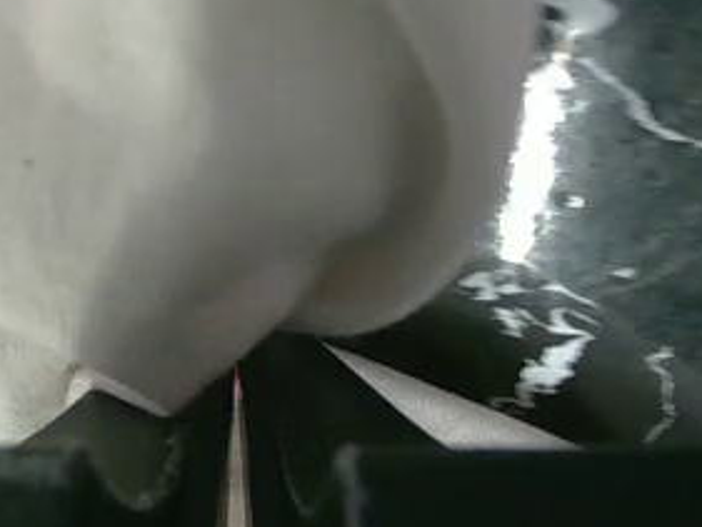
1. camera to the spot at pixel [148, 450] distance pls
A) 4.8 centimeters
B) 7.9 centimeters
B)
2. Depth to the spot at pixel [468, 365], please.
A) 26.2 centimeters
B) 43.2 centimeters
C) 15.9 centimeters
C)
3. Where along the depth axis is the spot at pixel [660, 143], counting from the camera?
A) 6.7 centimeters
B) 18.0 centimeters
C) 11.0 centimeters
C)
4. How far away from the viewer does the spot at pixel [570, 403] sit?
A) 2.4 centimeters
B) 4.5 centimeters
C) 16.2 centimeters
D) 8.6 centimeters
C)
5. Find the depth of the spot at pixel [530, 153].
A) 5.6 centimeters
B) 8.1 centimeters
C) 11.6 centimeters
C)
6. Please tell me the depth of the spot at pixel [68, 151] as seen from the camera.
A) 17.3 centimeters
B) 27.4 centimeters
C) 11.0 centimeters
C)
7. What distance is the spot at pixel [296, 203] from the camera at?
A) 6.4 centimeters
B) 17.8 centimeters
C) 10.6 centimeters
D) 29.7 centimeters
C)
